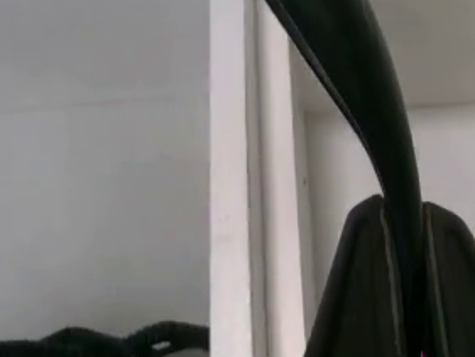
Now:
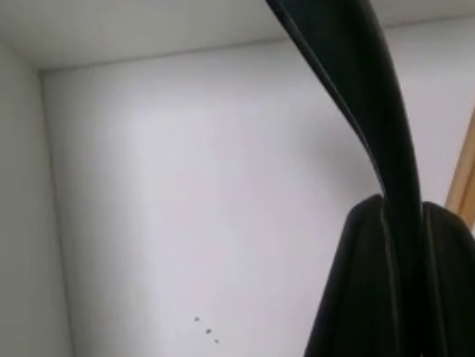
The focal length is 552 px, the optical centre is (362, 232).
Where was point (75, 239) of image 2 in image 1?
[319, 196]
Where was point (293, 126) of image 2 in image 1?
[428, 150]
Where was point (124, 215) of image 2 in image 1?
[344, 186]
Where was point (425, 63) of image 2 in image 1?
out of view
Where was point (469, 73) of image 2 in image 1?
out of view
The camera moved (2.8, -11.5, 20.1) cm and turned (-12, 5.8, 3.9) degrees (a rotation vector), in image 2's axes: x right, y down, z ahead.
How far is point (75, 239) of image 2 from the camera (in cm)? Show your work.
In image 1: (319, 196)
Lens distortion: small
Without the rotation = (319, 196) rotated by (12, -5.8, -3.9) degrees = (253, 80)
Parallax in x = 253 - 75 = 178 px
Pixels from centre = 253 - 362 = -109 px
Depth = (focal length * move right - pixels from centre * move ahead) / parallax = (552 * 2.8 - (-109) * 20.1) / 178 = (1545.6 - (-2190.9)) / 178 = 3736.5 / 178 = 21.0 cm
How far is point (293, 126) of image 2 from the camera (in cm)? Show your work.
In image 1: (428, 150)
Lens distortion: small
Without the rotation = (428, 150) rotated by (12, -5.8, -3.9) degrees = (364, 24)
Parallax in y = 24 - 126 = -102 px
Pixels from centre = 24 - 232 = -208 px
Depth = (focal length * move down - pixels from centre * move ahead) / parallax = (552 * (-11.5) - (-208) * 20.1) / (-102) = (-6348 - (-4180.8)) / (-102) = -2167.2 / (-102) = 21.2 cm
